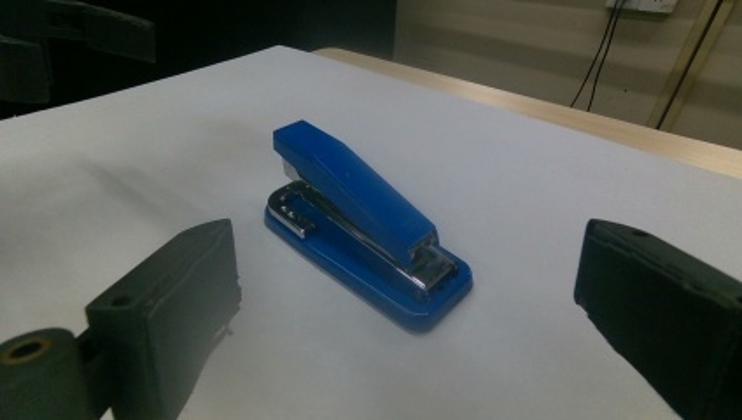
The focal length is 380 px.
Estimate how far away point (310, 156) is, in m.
0.208
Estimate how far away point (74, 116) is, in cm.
39.1
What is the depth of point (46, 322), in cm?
19.1
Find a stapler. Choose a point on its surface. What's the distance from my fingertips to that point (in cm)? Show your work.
Where the fingertips would meet: pixel (400, 231), depth ≈ 11.2 cm
Stapler: pixel (338, 214), depth ≈ 21.4 cm
Forward = object depth - fingertip depth = 21.4 - 11.2 = 10.2 cm
Right of the fingertips ≈ -2.7 cm
Down from the fingertips ≈ -0.4 cm
Total distance = √(forward² + right² + down²) = √(10.2² + (-2.7)² + (-0.4)²) = 10.6 cm
